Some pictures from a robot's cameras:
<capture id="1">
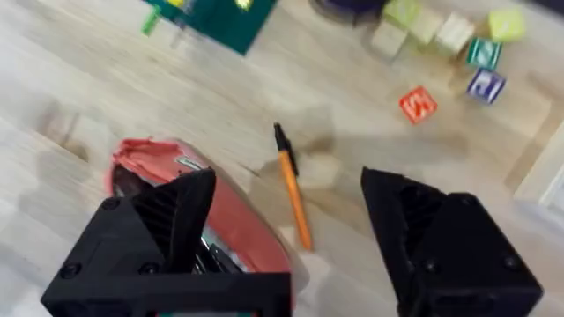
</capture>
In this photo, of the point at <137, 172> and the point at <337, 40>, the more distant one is the point at <337, 40>.
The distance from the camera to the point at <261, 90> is 37 cm.
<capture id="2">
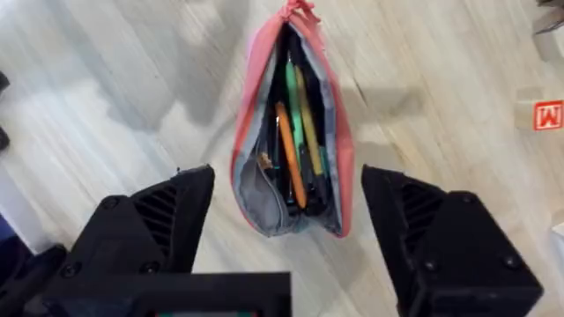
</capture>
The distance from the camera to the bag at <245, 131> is 27 cm.
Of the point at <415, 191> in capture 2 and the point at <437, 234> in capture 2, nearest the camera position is the point at <437, 234> in capture 2.
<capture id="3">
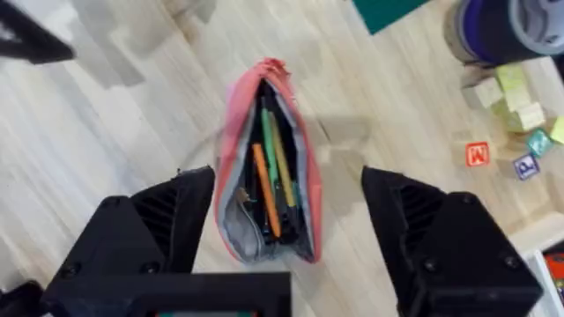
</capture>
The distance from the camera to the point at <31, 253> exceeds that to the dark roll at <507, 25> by 7 cm.
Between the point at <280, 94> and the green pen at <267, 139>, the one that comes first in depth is the point at <280, 94>.
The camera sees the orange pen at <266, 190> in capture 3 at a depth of 37 cm.
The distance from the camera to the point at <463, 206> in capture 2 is 14 cm.
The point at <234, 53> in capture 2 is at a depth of 35 cm.
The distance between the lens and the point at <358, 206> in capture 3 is 43 cm.
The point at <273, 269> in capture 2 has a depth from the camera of 40 cm.
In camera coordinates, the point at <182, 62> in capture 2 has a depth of 36 cm.
